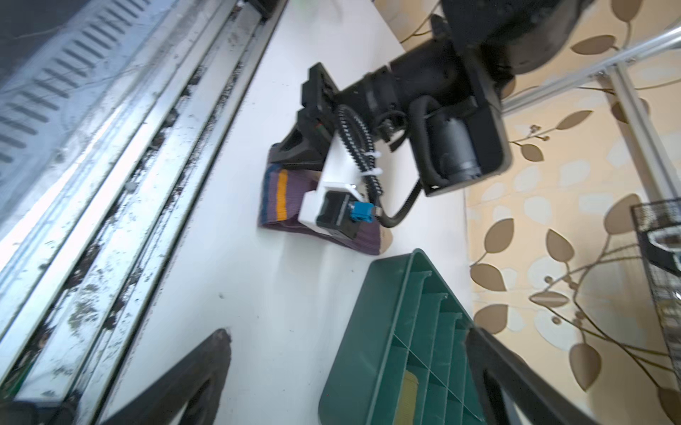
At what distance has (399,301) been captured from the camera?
296 millimetres

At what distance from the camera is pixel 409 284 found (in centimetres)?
37.9

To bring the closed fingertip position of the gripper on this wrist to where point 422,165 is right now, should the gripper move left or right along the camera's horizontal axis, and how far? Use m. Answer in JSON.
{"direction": "right", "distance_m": 0.061}

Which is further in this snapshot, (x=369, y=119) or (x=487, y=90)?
(x=369, y=119)

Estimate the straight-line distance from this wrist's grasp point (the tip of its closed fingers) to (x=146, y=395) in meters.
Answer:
0.06

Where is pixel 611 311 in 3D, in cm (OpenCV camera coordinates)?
(55.5, 20.8, 50.4)

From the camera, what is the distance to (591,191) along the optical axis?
602 mm

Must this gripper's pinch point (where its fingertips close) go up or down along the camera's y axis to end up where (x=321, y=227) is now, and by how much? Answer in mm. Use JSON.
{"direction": "up", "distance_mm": 36}

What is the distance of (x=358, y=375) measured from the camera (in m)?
0.27

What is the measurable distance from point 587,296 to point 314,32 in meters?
0.77

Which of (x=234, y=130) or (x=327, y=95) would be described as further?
(x=234, y=130)

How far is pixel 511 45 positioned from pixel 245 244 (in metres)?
0.28

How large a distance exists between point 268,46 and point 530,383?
1.323 ft

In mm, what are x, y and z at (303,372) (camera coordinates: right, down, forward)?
(-52, 177, 273)

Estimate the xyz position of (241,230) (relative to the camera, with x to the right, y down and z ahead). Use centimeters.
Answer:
(-11.5, 2.3, 25.6)

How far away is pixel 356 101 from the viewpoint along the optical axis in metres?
0.21

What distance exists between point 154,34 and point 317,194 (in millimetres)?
220

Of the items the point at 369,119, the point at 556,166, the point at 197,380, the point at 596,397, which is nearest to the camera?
the point at 197,380

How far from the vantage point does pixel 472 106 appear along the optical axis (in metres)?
0.17

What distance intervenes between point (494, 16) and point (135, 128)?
0.28m

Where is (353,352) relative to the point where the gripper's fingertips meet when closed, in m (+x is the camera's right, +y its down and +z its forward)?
(0.006, 0.117, 0.197)

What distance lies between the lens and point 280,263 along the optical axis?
0.917ft

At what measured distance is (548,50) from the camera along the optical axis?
6.63 inches

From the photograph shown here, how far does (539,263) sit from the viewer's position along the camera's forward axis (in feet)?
2.03

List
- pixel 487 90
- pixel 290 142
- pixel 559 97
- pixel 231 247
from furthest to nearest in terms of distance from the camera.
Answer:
pixel 559 97, pixel 290 142, pixel 231 247, pixel 487 90

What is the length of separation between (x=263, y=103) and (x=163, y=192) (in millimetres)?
158

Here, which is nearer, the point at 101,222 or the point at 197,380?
the point at 197,380
